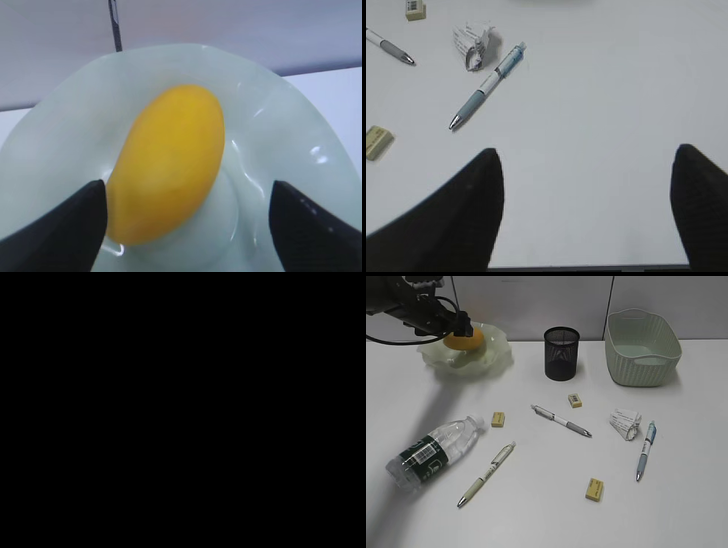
Measured from the fingertips, the waste paper at <473, 44> is 0.352 metres away.
